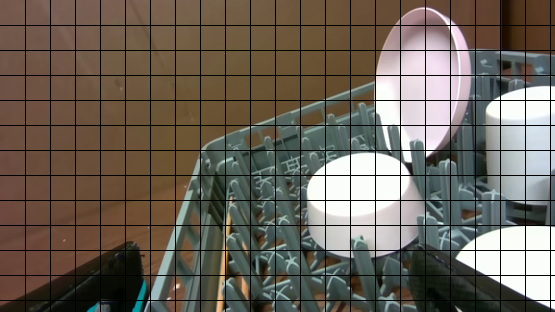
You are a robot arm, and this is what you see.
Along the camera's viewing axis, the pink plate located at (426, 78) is 35.4 centimetres out.
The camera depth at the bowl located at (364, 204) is 24.3 centimetres.
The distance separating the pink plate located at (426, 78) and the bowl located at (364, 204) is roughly 21.2 centimetres.
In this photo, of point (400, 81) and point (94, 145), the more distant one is point (94, 145).
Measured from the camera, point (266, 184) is 45.2 centimetres away.
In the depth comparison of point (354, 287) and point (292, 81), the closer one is point (354, 287).
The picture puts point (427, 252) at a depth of 8.5 centimetres.
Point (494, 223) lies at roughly 21.5 centimetres from the camera.
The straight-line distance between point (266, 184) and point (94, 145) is 41.0 centimetres.
